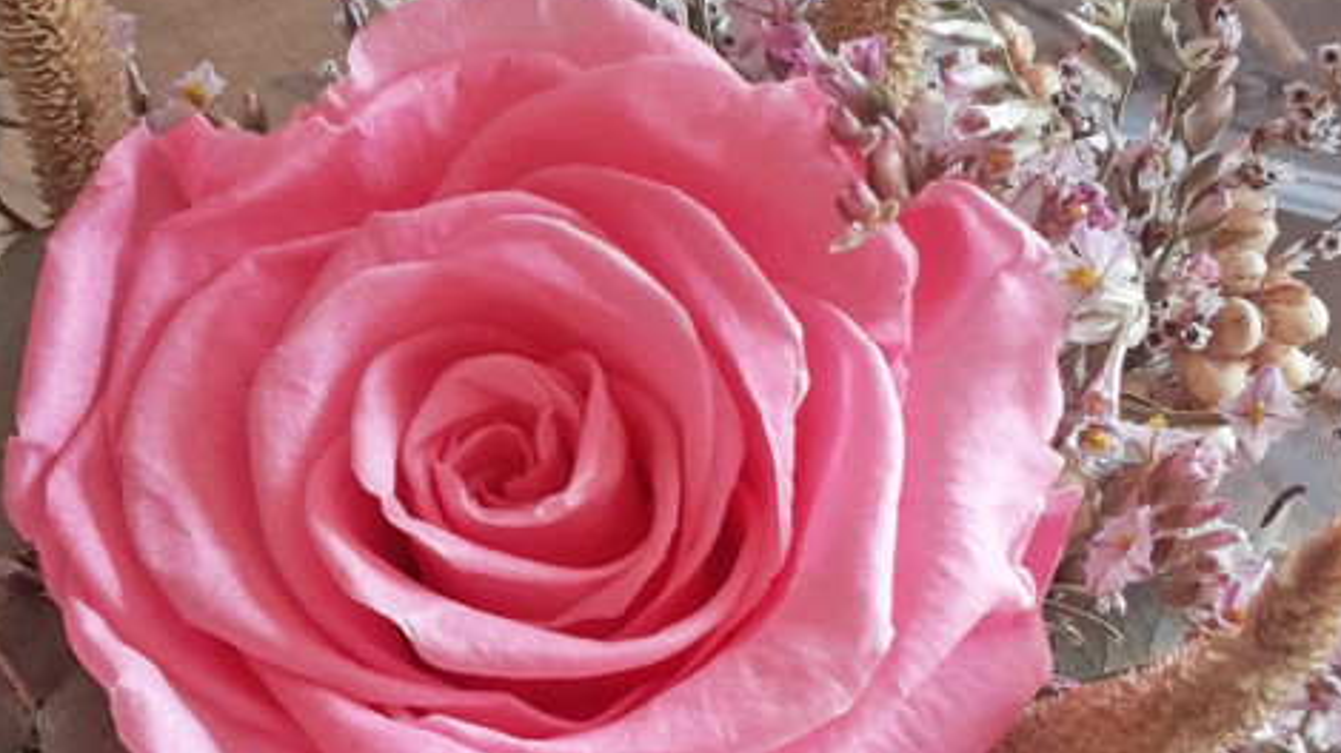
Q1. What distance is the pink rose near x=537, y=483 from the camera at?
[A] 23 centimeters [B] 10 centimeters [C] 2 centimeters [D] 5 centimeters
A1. A

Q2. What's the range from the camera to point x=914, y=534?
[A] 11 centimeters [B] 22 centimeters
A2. B

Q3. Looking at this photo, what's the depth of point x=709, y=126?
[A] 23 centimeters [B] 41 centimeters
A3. A

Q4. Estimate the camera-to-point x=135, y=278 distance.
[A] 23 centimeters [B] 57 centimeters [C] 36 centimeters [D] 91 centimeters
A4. A

